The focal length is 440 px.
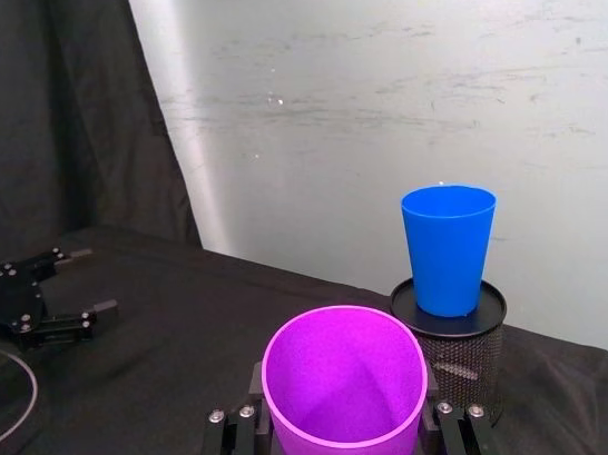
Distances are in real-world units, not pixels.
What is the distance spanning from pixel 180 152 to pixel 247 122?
21.6 cm

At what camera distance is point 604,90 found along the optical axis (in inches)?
21.88

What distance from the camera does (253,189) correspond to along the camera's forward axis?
3.262ft

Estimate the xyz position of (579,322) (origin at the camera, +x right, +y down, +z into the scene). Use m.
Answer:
(0.443, 0.152, 0.690)

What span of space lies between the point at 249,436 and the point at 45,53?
34.22 inches

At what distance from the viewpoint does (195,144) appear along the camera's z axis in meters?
1.038

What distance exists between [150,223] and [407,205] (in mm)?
775

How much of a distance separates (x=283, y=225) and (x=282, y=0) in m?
0.449

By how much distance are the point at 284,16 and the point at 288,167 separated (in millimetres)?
283

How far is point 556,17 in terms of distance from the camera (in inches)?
21.89

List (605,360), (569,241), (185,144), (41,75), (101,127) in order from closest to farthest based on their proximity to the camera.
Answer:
1. (605,360)
2. (569,241)
3. (41,75)
4. (101,127)
5. (185,144)

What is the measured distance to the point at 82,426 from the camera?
1.253ft

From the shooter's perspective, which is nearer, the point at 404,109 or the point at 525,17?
the point at 525,17

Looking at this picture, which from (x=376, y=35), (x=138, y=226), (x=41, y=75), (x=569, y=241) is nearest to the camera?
(x=569, y=241)

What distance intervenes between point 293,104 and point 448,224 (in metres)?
0.624

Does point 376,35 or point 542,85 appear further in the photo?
point 376,35

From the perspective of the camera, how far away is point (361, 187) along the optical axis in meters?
0.826

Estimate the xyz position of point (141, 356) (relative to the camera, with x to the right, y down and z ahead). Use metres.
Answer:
(-0.172, 0.137, 0.464)

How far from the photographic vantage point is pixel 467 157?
0.690 meters

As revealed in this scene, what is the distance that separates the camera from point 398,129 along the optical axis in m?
0.739

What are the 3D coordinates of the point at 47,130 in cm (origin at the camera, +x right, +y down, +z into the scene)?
(-46.6, -17.6, 80.0)

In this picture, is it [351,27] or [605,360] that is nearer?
[605,360]

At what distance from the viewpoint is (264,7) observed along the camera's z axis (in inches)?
31.31
